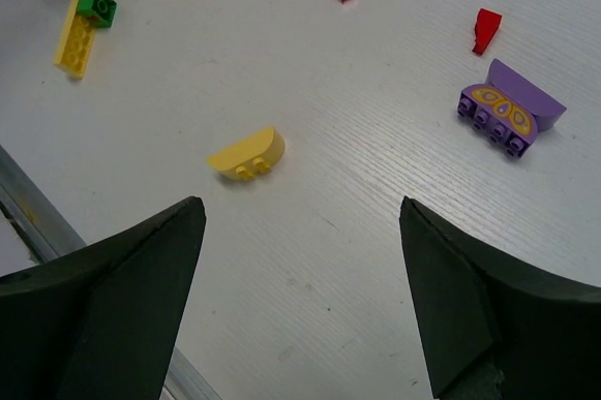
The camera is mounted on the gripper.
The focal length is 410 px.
Operator: If the green brick seen at 96,5 is struck on the side facing toward the curved yellow brick seen at 252,155, which way does it get knocked from the camera's view, right or left?
A: right
B: left
Robot: B
Operator: Starting from the centre of the picture, which direction leads toward the green brick seen at 96,5, right or left?
A: left
B: right
Robot: A
Operator: Suppose a haze effect is added that grows stronger toward the bottom of the picture; which of the green brick seen at 96,5 or the curved yellow brick seen at 252,155 looks hazier?
A: the curved yellow brick
B: the green brick
Robot: A
Operator: Sliding a ruler held flat across the picture from its top edge downward, which of the curved yellow brick seen at 252,155 or the green brick seen at 96,5 does the ruler reach first?
A: the green brick
B: the curved yellow brick
Robot: A
